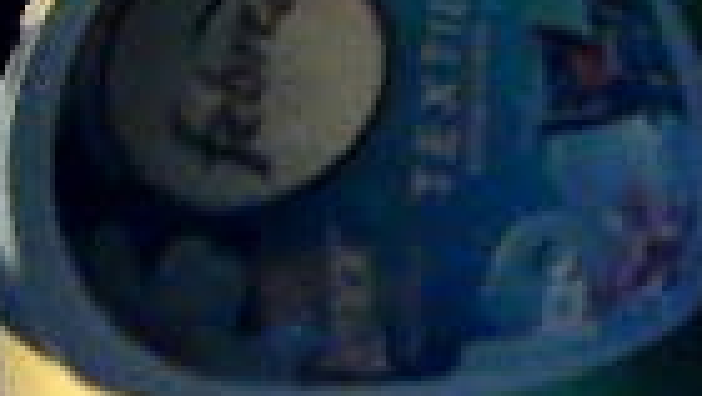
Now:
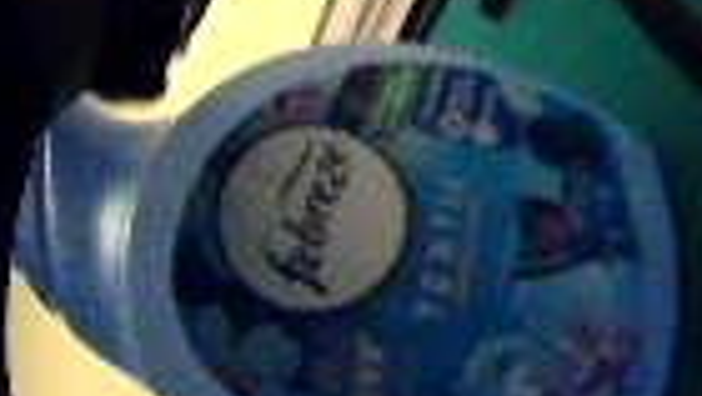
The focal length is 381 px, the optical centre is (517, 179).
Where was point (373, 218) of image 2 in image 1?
[334, 54]
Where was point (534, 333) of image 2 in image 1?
[574, 209]
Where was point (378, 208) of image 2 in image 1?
[341, 39]
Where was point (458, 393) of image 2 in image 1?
[483, 301]
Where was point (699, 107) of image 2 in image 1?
out of view
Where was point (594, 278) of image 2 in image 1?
[640, 135]
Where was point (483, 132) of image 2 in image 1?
out of view
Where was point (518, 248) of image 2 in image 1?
[546, 93]
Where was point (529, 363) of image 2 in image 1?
[571, 250]
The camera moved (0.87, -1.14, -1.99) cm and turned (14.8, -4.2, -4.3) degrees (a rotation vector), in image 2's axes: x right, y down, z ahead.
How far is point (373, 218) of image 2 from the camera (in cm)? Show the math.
Match in image 1: (334, 54)
Lens distortion: too large to triangulate
Depth ≈ 6.3 cm
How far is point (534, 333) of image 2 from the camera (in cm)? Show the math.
Match in image 1: (574, 209)
Lens distortion: too large to triangulate
Depth ≈ 7.0 cm
